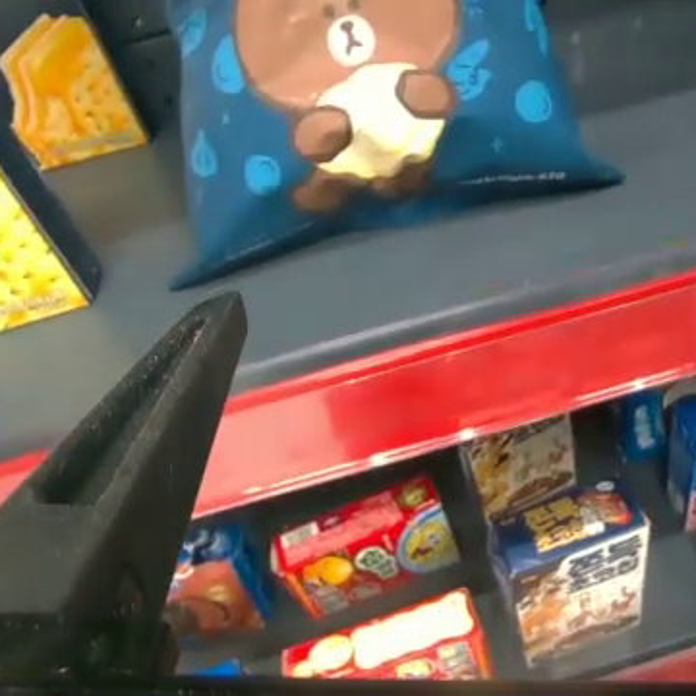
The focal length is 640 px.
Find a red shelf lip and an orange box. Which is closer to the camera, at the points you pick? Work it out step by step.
Red shelf lip: at (395, 405), depth ~ 24.6 cm
Orange box: at (377, 542), depth ~ 56.7 cm
Comparison: 24.6 < 56.7
Answer: red shelf lip
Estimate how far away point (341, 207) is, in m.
0.269
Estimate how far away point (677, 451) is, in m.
0.575
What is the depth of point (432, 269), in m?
0.267
